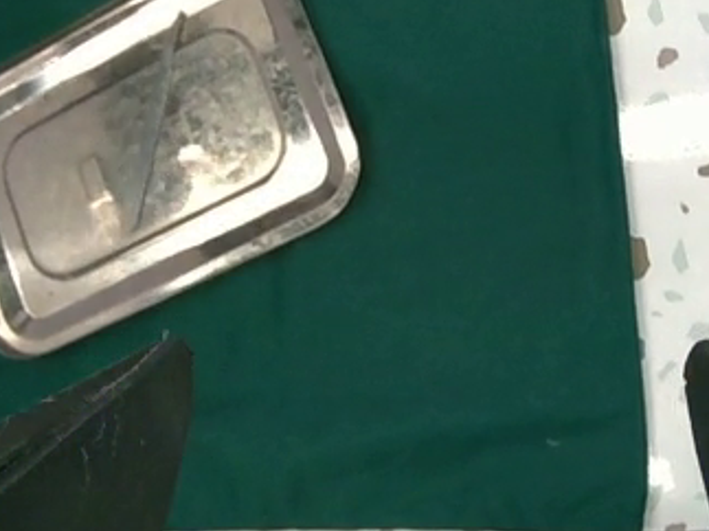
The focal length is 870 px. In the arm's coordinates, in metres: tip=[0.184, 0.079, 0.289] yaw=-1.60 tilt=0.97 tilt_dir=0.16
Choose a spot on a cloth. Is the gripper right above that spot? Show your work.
Cloth: pixel (420, 365)
Spot straight below the gripper: (593, 333)
Gap right in the image ≈ -0.087 m
Gap up in the image ≈ -0.017 m
Image right, in the arm's axes = (cos(yaw), sin(yaw)) = (cos(-1.60), sin(-1.60)) = (-0.029, -1.000)
Image up, in the arm's axes = (-sin(yaw), cos(yaw)) = (1.000, -0.029)
Move = gap right × image right + gap up × image up = -0.087 × (-0.029, -1.000) + (-0.017) × (1.000, -0.029) = (-0.014, 0.087) m
New position = tip + move = (0.184, 0.079) + (-0.014, 0.087) = (0.170, 0.166) m
Distance to move = √((-0.014)² + 0.087²) = 0.088 m
Lined up (within 0.02 m)? 0.088 ≥ 0.02, so no
